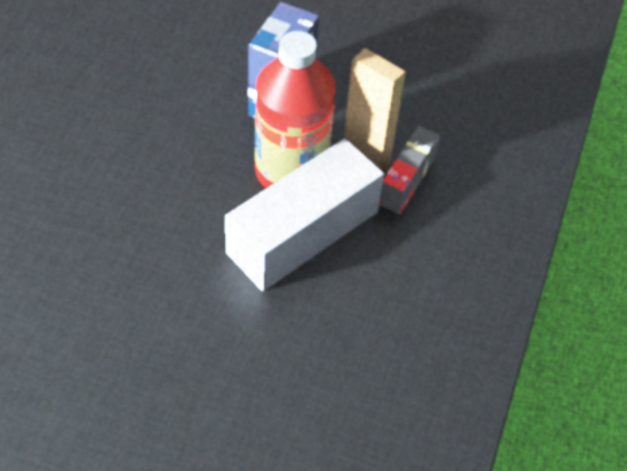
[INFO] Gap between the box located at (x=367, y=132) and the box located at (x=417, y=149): 0.9 cm
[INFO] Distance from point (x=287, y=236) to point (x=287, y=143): 8.8 cm
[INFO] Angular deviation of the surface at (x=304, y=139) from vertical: 0°
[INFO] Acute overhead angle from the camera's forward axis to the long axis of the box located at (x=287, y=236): 45°
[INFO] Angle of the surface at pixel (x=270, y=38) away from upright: 90°
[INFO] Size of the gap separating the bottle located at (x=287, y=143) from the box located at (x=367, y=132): 1.4 cm
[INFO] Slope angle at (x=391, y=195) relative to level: 90°
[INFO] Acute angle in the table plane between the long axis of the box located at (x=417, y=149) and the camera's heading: 25°
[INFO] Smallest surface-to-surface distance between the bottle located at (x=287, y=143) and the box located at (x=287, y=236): 0.4 cm
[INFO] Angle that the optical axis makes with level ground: 56°
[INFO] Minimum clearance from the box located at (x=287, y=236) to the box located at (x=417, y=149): 0.6 cm
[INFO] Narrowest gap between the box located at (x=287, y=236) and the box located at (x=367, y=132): 1.8 cm
